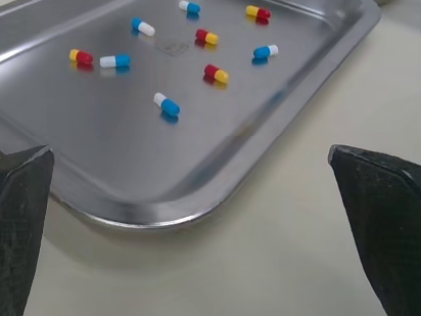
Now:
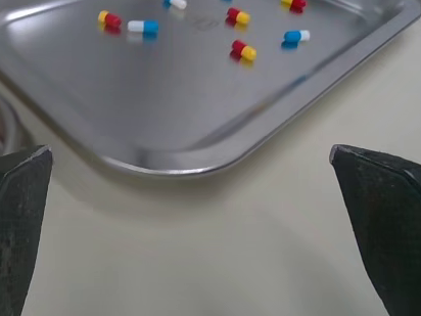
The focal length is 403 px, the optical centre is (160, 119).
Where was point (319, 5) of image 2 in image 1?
[283, 14]
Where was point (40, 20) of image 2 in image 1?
[11, 67]
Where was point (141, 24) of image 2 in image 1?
[113, 58]
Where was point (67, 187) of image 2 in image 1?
[59, 247]
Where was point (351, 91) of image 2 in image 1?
[323, 101]
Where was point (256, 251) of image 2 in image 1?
[253, 285]
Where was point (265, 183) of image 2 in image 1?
[252, 212]
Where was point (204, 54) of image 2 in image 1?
[179, 82]
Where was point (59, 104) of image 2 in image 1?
hidden
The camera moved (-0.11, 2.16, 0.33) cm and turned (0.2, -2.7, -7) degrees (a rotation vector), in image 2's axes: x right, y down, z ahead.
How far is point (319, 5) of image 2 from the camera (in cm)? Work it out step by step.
Same point in image 1: (283, 14)
Lens distortion: small
Corrected for the turn = (283, 14) rotated by (-0.2, 2.7, 7) degrees = (316, 31)
Shift in y = 31 - 5 = 26 px
Pixels from centre = 31 - 119 = -88 px
Depth = (focal length * move down - pixels from centre * move ahead) / shift = (403 * 2.16 - (-88) * 0.33) / 26 = (870.48 - (-29.04)) / 26 = 899.52 / 26 = 34.6 cm
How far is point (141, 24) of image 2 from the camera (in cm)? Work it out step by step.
Same point in image 1: (113, 58)
Lens distortion: small
Corrected for the turn = (113, 58) rotated by (-0.2, 2.7, 7) degrees = (140, 56)
Shift in y = 56 - 24 = 32 px
Pixels from centre = 56 - 119 = -63 px
Depth = (focal length * move down - pixels from centre * move ahead) / shift = (403 * 2.16 - (-63) * 0.33) / 32 = (870.48 - (-20.79)) / 32 = 891.27 / 32 = 27.9 cm
